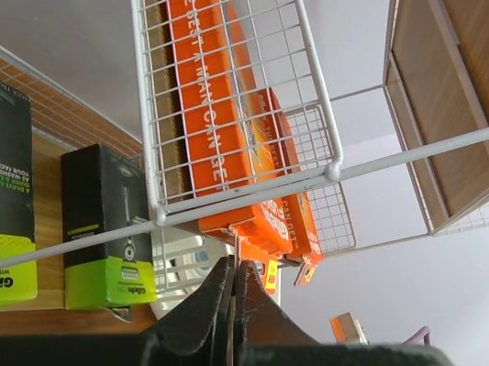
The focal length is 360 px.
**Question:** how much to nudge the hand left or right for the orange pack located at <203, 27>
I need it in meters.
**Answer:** Looks like 0.017 meters to the left.

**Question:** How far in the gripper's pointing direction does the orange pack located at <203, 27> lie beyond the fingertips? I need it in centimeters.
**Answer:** That'd be 9.8 centimeters.

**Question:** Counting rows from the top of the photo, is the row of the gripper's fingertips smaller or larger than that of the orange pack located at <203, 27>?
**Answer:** The row number is larger for the gripper's fingertips.

